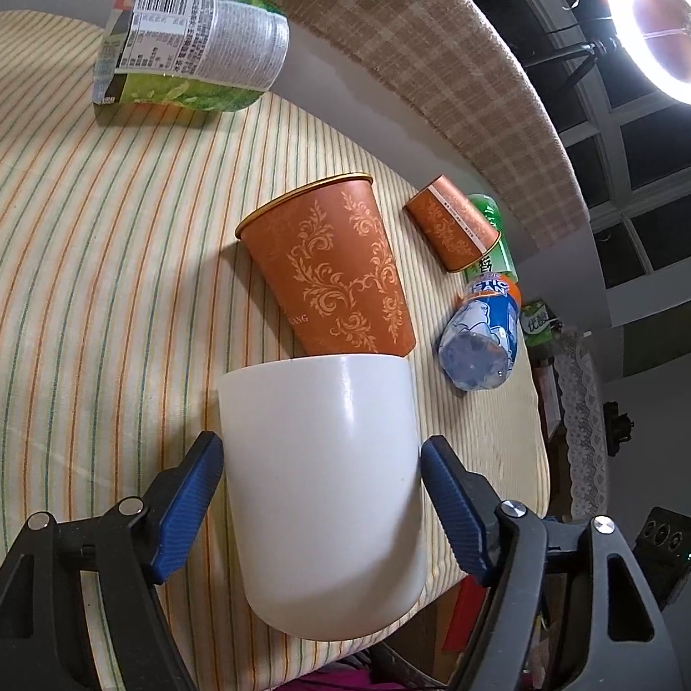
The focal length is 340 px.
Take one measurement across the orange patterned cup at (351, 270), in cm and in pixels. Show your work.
True size: about 5.6 cm
Endpoints: (274, 292), (393, 259)
Apparent size = sqrt((393 - 274)^2 + (292 - 259)^2) = 123 px
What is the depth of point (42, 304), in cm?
10.0
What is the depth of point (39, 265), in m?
0.100
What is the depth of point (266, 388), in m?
0.097
